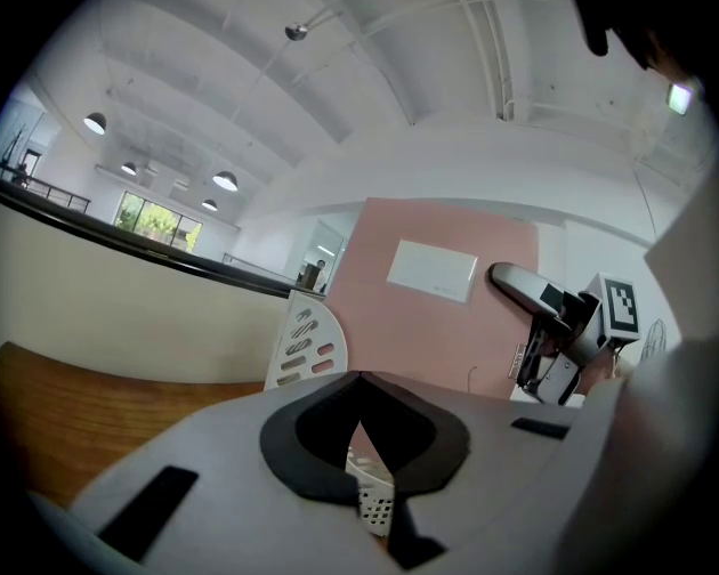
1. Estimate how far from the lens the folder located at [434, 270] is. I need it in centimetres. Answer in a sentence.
I'd estimate 18.1 centimetres.
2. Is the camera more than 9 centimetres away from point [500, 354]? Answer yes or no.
yes
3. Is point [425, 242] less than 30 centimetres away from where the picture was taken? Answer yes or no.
yes
